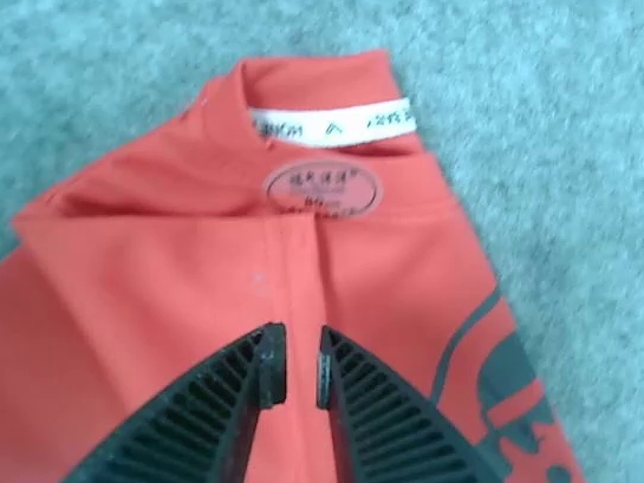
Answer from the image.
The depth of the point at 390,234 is 0.180 meters.
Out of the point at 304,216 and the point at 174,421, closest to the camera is the point at 174,421.
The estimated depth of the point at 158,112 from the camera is 0.174 meters.
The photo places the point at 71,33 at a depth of 0.168 meters.
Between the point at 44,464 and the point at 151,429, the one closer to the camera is the point at 151,429.
